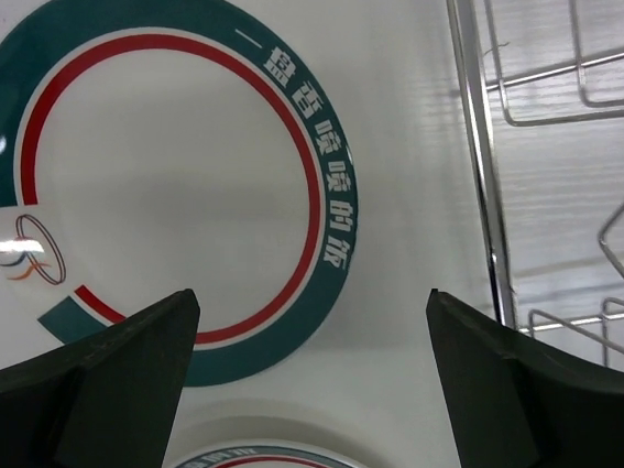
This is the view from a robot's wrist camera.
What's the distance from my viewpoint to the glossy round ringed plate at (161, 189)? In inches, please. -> Roughly 8.9 inches.
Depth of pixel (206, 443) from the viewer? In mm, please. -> Roughly 269 millimetres.
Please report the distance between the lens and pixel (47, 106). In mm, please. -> Roughly 219 millimetres.
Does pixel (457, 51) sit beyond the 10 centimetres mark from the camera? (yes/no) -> Yes.
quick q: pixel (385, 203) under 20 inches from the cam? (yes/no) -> Yes.
